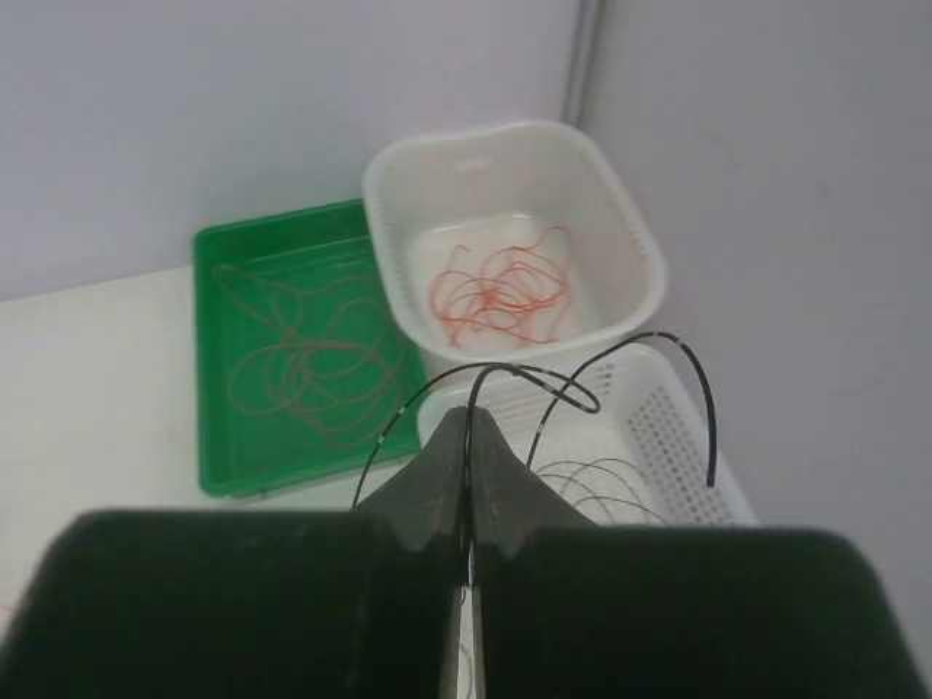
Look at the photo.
[request] For grasp planning: is the width of the perforated white basket located at (487, 190) more than 120 mm? Answer yes or no.
[reply] yes
[request] The perforated white basket located at (487, 190) stays where it is. Does the green tray located at (306, 360) need to be moved left or right to reach it?
[reply] right
[request] Toward the perforated white basket located at (487, 190) in the image: is the green tray located at (306, 360) moved up or down?
[reply] up
